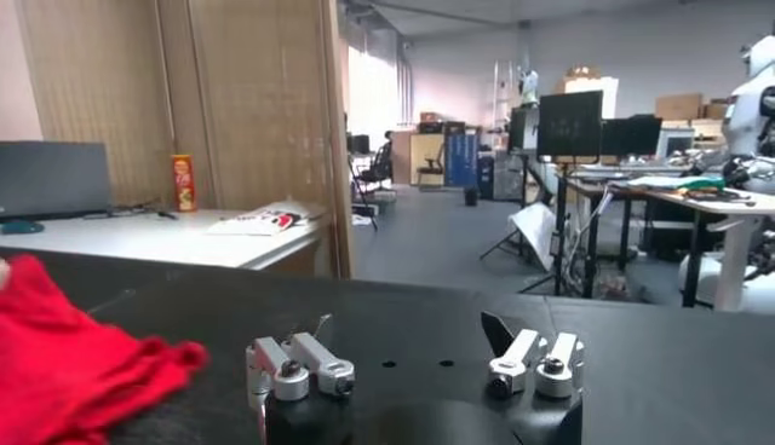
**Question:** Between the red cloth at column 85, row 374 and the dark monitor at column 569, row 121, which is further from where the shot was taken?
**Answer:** the dark monitor

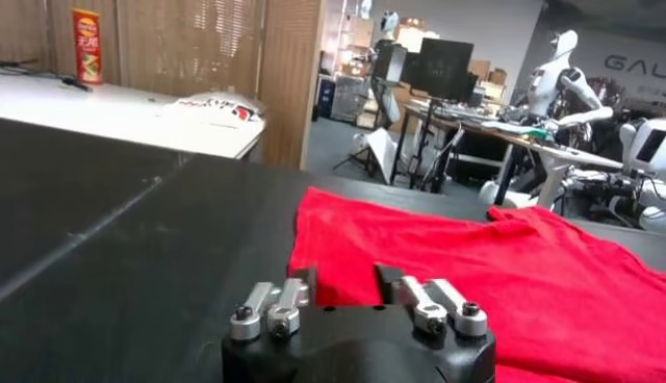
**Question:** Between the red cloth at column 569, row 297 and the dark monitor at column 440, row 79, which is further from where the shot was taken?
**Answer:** the dark monitor

